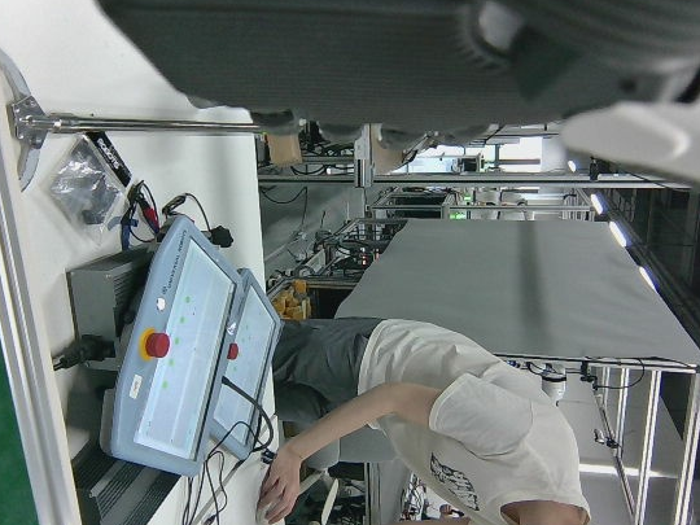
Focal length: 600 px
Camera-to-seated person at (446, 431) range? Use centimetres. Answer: about 115.8 cm
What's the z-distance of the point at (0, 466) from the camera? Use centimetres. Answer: about 25.3 cm
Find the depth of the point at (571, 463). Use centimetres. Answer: about 114.9 cm
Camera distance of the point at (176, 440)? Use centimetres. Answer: about 76.3 cm
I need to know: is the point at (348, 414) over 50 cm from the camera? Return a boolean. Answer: true
